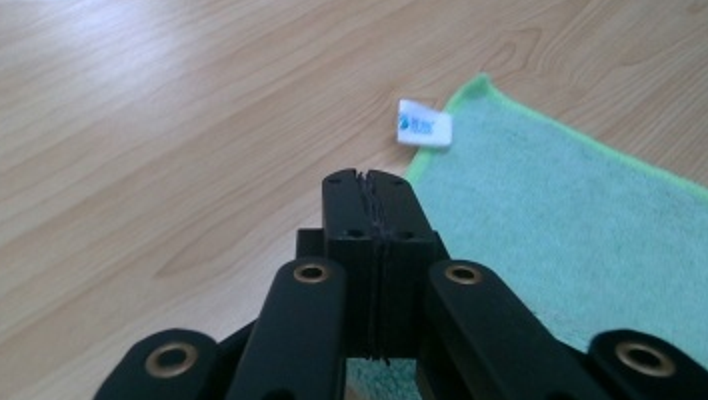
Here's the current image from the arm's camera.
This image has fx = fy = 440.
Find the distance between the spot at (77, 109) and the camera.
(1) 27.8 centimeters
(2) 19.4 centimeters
(2)
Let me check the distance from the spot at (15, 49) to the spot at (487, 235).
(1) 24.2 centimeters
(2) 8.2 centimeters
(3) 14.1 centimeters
(1)
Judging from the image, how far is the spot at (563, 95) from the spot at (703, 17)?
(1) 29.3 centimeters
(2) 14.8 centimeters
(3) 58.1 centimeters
(2)
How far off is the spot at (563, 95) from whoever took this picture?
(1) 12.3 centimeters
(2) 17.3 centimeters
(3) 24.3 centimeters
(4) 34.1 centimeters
(3)
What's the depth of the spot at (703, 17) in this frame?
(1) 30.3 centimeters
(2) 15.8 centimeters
(1)
